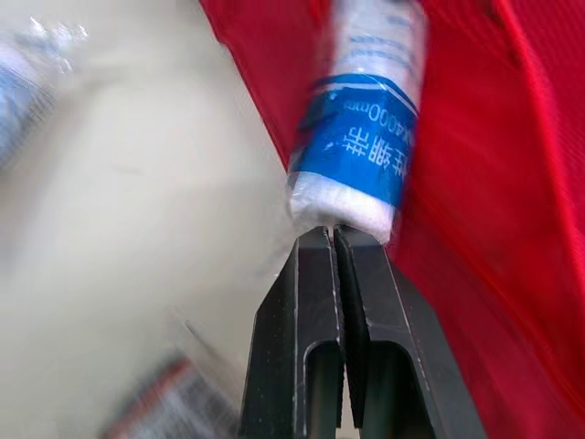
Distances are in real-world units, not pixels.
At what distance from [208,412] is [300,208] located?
61 millimetres

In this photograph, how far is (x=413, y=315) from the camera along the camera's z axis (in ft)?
0.205

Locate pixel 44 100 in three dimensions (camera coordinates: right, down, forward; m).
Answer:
(-0.083, -0.040, 0.118)

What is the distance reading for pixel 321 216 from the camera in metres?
0.098

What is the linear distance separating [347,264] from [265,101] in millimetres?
77

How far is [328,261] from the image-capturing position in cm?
7.6

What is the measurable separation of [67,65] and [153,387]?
11.6 centimetres

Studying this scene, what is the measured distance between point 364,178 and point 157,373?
0.079m

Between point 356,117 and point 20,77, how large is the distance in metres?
0.108

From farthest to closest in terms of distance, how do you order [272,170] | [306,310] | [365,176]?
[272,170] > [365,176] > [306,310]

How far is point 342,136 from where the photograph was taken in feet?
0.328

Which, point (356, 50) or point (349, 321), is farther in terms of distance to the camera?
point (356, 50)

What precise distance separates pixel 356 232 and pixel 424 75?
63 mm

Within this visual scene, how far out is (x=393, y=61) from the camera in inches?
4.23

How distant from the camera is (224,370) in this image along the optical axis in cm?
10.0

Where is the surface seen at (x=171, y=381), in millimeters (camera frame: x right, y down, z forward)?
(-34, 44, 98)

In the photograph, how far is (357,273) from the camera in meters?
0.071

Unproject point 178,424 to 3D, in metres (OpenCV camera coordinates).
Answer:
(-0.031, 0.055, 0.095)

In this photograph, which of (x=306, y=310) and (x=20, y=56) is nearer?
(x=306, y=310)

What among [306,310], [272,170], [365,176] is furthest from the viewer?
[272,170]

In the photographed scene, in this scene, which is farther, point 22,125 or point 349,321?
point 22,125

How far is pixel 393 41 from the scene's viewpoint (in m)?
0.110

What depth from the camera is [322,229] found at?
0.096m
